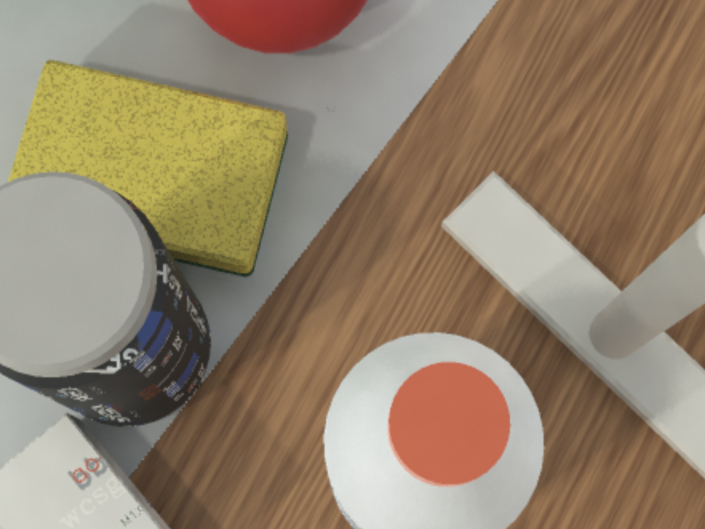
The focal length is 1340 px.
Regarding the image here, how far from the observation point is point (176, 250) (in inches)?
20.50

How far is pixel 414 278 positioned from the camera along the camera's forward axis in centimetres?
54.4

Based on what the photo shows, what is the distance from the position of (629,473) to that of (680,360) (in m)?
0.05

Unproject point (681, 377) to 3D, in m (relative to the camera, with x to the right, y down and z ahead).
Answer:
(0.129, 0.044, 0.524)

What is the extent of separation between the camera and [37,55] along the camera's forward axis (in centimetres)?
56.2

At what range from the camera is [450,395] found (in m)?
0.33

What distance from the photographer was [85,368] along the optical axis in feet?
1.28

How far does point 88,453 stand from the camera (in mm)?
501

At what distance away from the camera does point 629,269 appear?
21.47 inches

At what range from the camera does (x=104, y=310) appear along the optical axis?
0.38 metres

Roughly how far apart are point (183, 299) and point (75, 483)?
100 millimetres

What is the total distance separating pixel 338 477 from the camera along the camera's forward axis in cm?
38.4

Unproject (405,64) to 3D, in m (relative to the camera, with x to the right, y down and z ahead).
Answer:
(0.022, -0.084, 0.562)

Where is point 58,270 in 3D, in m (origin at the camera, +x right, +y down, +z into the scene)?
(-0.084, 0.002, 0.387)
